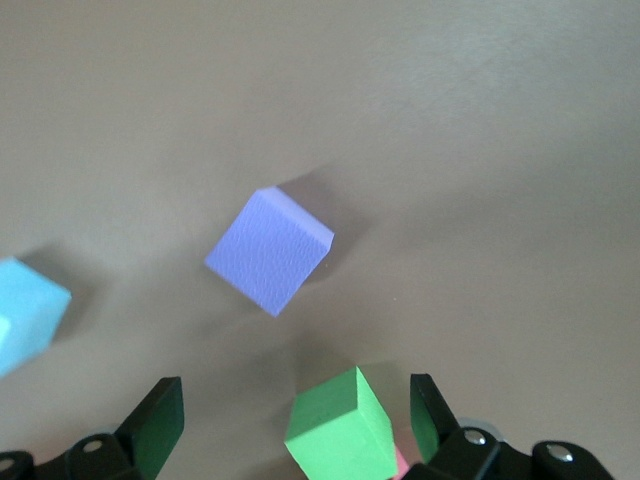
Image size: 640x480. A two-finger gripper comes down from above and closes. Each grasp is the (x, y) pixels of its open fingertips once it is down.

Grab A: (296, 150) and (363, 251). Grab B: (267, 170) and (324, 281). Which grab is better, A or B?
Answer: B

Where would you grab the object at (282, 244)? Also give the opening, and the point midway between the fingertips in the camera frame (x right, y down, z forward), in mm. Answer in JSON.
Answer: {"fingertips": [[230, 210], [320, 280]], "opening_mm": 81, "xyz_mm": [-33, 3, 277]}

